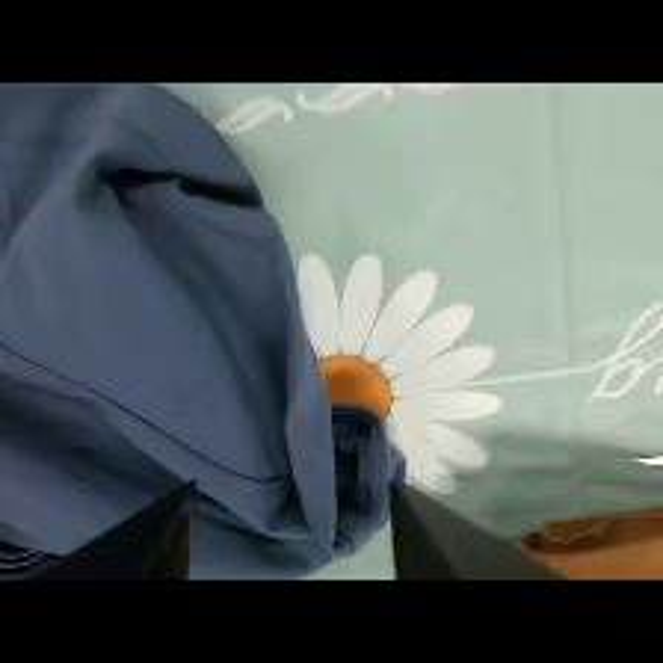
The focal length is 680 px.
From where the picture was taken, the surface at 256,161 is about 25 cm away.
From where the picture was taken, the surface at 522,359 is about 26 cm away.
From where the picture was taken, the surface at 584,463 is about 28 cm away.
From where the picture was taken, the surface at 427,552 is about 16 cm away.
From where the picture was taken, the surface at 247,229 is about 23 cm away.
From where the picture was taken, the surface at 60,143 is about 25 cm away.
